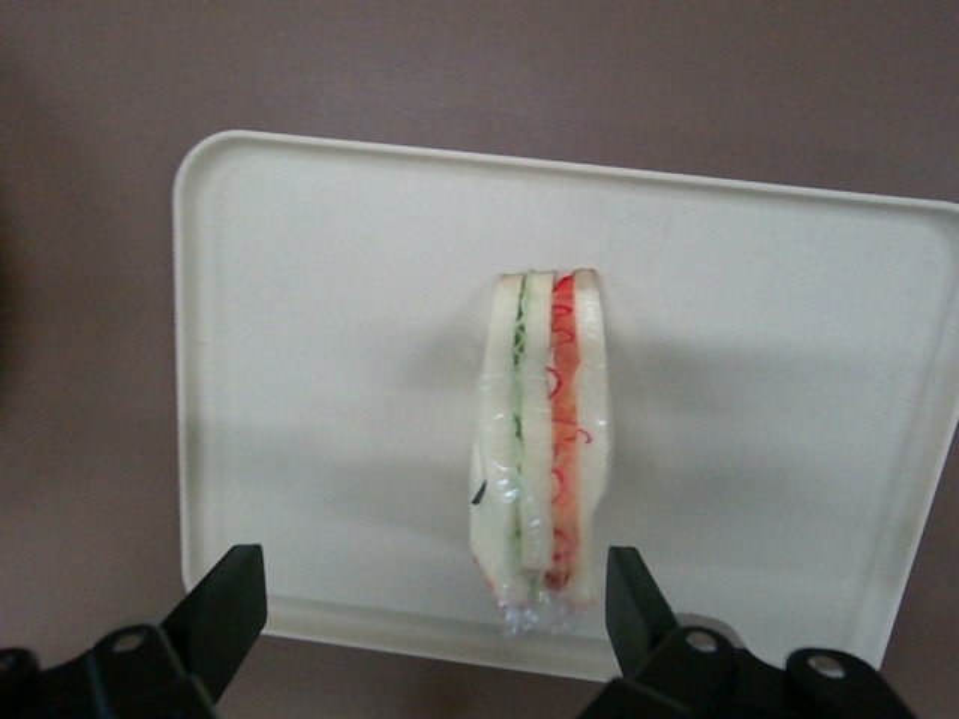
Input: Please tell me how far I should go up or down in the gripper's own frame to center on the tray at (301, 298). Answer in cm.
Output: Up by 6.4 centimeters
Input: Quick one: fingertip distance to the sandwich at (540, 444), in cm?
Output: 8.1 centimeters
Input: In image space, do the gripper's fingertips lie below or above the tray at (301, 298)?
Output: Below
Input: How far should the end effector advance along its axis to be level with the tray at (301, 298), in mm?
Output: 140 millimeters
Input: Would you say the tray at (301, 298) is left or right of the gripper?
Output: Left
